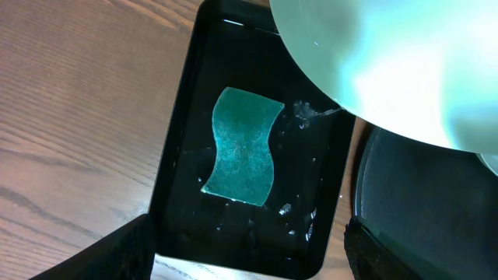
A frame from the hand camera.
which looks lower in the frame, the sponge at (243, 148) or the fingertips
The fingertips
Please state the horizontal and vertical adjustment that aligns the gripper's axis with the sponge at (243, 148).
8 mm left, then 63 mm down
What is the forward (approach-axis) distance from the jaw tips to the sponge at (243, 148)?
185 mm
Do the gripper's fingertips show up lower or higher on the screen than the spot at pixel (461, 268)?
Higher
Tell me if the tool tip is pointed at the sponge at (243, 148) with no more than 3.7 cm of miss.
No
